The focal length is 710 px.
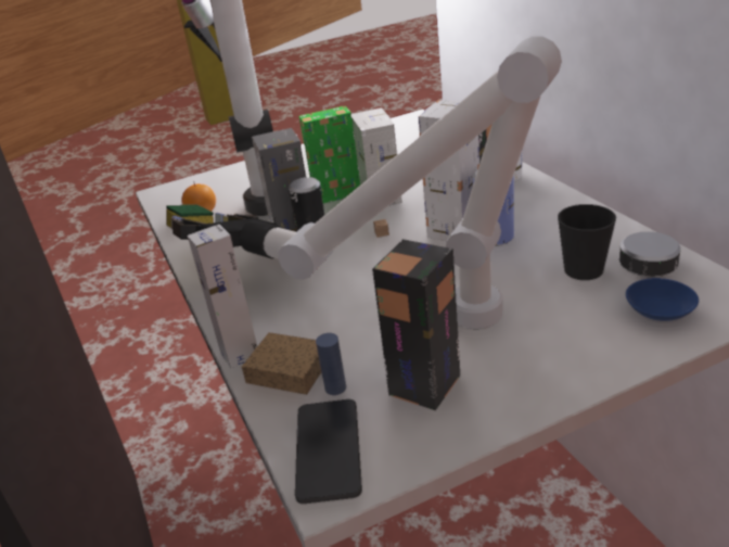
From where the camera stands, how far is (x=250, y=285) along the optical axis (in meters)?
1.184

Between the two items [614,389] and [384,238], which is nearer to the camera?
[614,389]

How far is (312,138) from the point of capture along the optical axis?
4.394 ft

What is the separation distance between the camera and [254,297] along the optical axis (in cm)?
115.2

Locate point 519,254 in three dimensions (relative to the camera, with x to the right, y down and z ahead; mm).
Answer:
(253, -31, 1170)

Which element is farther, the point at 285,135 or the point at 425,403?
the point at 285,135

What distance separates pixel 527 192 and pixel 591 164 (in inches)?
5.59

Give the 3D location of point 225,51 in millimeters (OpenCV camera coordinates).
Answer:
(-240, -382, 1223)

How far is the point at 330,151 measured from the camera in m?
1.362

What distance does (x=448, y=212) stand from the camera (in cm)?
119.7

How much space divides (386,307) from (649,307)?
410 millimetres

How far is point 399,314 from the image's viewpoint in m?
0.830

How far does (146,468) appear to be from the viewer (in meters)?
1.933

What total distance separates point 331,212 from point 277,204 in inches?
11.25

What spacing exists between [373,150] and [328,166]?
113 mm

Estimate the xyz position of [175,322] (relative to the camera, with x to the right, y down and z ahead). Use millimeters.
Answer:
(-672, 175, 2515)

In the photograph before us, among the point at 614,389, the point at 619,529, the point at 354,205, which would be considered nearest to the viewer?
the point at 614,389

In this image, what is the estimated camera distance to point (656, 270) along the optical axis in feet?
3.482

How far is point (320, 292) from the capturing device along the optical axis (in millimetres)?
1143

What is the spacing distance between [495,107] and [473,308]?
0.966 feet

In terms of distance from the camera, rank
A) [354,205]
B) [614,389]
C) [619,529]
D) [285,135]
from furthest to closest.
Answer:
[619,529]
[285,135]
[354,205]
[614,389]

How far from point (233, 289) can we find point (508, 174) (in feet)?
1.270
